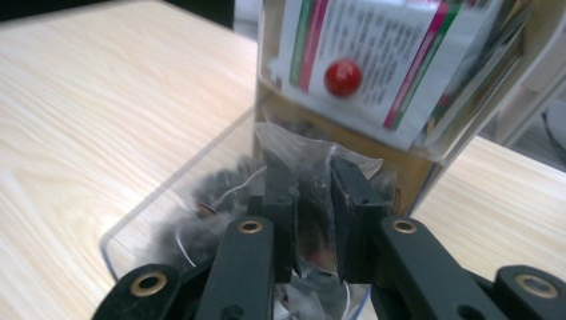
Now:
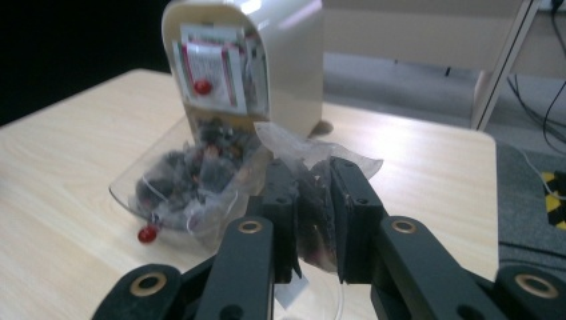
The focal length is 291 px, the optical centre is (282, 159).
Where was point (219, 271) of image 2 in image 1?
on the gripper
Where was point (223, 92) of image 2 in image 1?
[381, 98]
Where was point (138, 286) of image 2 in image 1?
on the gripper
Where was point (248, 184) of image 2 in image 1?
hidden
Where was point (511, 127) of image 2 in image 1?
[533, 155]
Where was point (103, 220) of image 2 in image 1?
[78, 266]
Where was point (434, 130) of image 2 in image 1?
out of view
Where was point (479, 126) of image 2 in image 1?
[502, 147]
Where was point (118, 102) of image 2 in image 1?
[121, 40]
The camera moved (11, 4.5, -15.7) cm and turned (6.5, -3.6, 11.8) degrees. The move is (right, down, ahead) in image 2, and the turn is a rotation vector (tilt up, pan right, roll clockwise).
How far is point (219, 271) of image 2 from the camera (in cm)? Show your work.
Match in image 1: it moves with the camera, so can't triangulate
Estimated depth ~ 5.6 cm
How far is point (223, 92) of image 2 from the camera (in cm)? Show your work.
Match in image 1: (381, 98)
Lens distortion: small
Without the rotation = (381, 98) rotated by (-6.5, 3.6, -11.8) degrees = (388, 110)
Parallax in x = 388 - 223 = 165 px
Pixels from centre = 388 - 282 = 106 px
Depth = (focal length * move right - pixels from centre * move ahead) / parallax = (291 * 11 - 106 * (-15.7)) / 165 = (3201 - (-1664.2)) / 165 = 4865.2 / 165 = 29.5 cm
